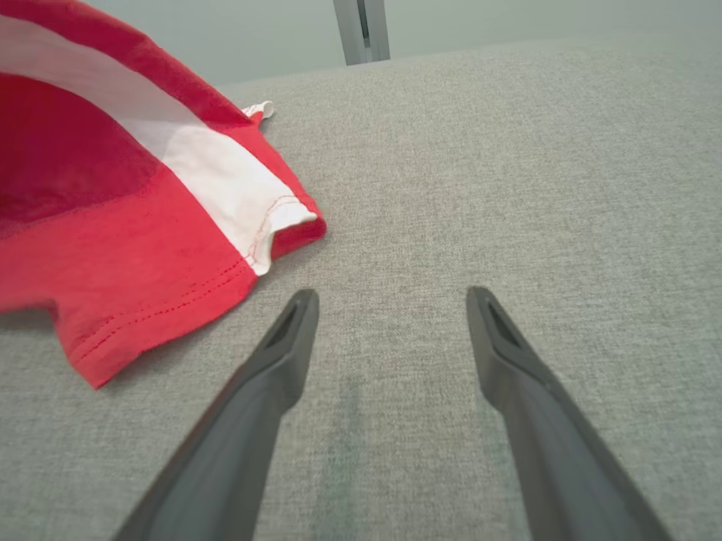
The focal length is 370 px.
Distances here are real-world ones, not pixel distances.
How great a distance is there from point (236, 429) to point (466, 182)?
16.3 centimetres

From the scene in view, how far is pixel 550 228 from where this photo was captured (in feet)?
0.535

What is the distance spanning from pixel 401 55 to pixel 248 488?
0.702 metres

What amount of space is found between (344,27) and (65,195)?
556 millimetres

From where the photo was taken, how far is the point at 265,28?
609 mm

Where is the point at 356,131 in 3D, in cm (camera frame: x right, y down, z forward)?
(-0.3, -9.1, 24.1)

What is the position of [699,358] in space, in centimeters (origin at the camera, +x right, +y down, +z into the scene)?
(11.7, 3.0, 11.9)

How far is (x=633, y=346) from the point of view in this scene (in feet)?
0.412

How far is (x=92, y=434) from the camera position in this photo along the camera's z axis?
0.139 meters

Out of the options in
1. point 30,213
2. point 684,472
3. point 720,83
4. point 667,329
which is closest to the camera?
point 684,472

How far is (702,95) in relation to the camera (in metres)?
0.216

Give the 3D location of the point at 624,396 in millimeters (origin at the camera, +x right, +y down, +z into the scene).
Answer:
(87, 42, 116)

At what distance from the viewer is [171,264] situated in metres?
0.170

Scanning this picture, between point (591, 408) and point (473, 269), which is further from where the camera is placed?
point (473, 269)

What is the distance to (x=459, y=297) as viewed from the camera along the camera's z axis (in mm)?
148

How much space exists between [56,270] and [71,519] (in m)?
0.105

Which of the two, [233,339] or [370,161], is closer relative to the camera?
[233,339]

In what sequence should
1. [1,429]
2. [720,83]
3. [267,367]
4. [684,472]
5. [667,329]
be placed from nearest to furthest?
[267,367], [684,472], [667,329], [1,429], [720,83]

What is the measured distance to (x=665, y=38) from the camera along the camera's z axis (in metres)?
0.285

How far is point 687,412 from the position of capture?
0.110 m

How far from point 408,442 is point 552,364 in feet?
0.187

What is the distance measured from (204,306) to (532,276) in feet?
0.446

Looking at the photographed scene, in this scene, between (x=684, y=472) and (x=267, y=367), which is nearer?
(x=267, y=367)
